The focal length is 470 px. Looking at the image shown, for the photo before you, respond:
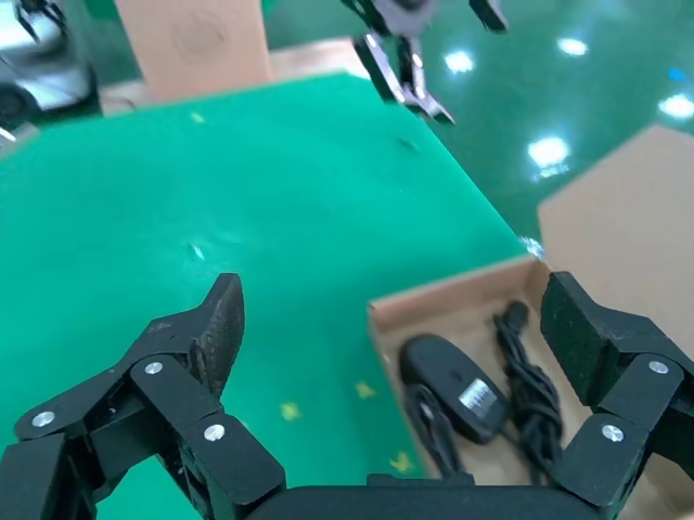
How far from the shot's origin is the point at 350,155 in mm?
630

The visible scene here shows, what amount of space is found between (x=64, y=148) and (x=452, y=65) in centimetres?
155.8

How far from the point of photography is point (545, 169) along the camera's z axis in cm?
149.6

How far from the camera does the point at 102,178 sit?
0.601m

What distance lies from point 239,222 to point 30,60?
167.0cm

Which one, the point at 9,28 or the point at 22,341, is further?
the point at 9,28

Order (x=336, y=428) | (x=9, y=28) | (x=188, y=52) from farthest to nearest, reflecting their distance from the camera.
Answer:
(x=9, y=28) > (x=188, y=52) > (x=336, y=428)

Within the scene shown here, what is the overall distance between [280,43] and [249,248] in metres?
1.546

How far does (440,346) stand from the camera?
400mm

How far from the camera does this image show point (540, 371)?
39.2 cm

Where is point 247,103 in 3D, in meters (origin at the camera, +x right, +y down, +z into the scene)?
(-0.147, -0.233, 0.710)

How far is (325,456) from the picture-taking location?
38.6cm

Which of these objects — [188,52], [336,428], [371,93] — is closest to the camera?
[336,428]

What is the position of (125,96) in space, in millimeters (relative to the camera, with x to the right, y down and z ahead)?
(-839, -619, 1824)

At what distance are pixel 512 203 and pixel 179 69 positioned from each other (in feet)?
3.521

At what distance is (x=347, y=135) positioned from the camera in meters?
0.657

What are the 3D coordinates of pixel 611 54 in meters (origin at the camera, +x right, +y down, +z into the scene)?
(1.096, -0.853, 1.914)

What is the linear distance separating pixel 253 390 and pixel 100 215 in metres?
0.298

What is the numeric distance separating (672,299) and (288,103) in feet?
1.821

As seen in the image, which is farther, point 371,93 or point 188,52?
point 188,52

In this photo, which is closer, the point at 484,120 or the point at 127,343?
the point at 127,343

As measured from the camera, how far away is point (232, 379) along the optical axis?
1.403 feet

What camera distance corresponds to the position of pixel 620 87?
1776mm
